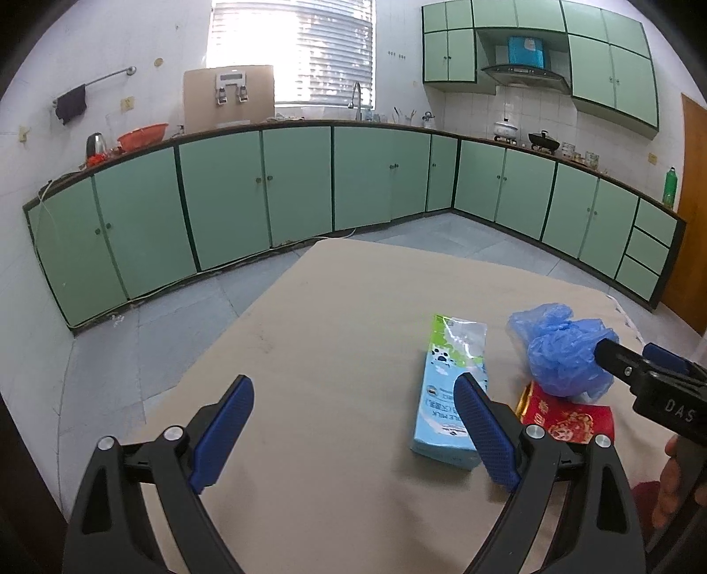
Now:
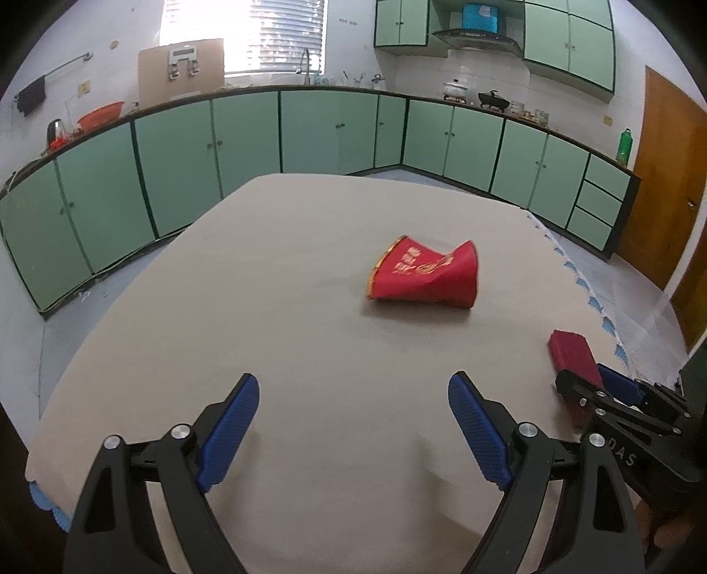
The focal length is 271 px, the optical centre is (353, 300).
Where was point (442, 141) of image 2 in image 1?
[495, 185]
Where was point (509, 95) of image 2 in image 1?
[559, 136]
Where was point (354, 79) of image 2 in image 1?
[405, 116]
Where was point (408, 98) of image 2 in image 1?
[459, 138]
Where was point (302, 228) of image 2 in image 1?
[398, 348]
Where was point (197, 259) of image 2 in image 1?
[260, 387]
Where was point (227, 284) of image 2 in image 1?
[310, 447]
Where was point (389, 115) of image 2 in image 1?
[441, 157]
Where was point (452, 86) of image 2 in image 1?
[503, 126]
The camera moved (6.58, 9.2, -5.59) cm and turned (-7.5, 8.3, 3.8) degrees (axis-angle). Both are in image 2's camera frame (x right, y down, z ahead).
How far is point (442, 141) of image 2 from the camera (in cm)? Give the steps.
In image 1: (495, 185)
Lens distortion: too large to triangulate
Estimated depth: about 196.8 cm
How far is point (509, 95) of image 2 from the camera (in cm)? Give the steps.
In image 1: (559, 136)
Lens distortion: too large to triangulate
Estimated depth: about 162.7 cm
